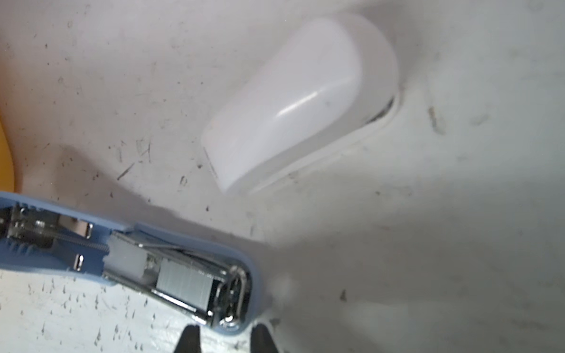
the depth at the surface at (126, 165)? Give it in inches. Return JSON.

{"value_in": 5.2}

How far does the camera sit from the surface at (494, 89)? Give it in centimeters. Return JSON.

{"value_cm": 10.1}

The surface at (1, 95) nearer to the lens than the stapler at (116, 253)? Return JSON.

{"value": false}

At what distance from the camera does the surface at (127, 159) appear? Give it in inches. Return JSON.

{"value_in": 5.2}

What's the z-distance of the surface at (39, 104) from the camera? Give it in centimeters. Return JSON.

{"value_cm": 15.0}

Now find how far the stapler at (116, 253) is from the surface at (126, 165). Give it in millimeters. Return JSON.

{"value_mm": 37}

